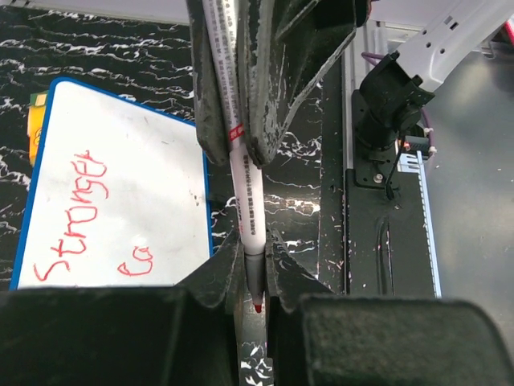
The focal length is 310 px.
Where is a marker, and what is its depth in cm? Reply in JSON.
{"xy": [254, 251], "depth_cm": 11.9}
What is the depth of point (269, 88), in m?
0.096
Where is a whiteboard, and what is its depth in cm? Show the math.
Position in the image: (118, 216)
Opposite edges: (31, 182), (209, 217)
Apparent size = sqrt((209 - 31)^2 + (217 - 182)^2) = 181 px
Real size: about 20.8 cm
Depth = focal length * real size / apparent size = 310 * 20.8 / 181 = 35.6 cm
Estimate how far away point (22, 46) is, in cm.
59.8
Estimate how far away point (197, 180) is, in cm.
45.5
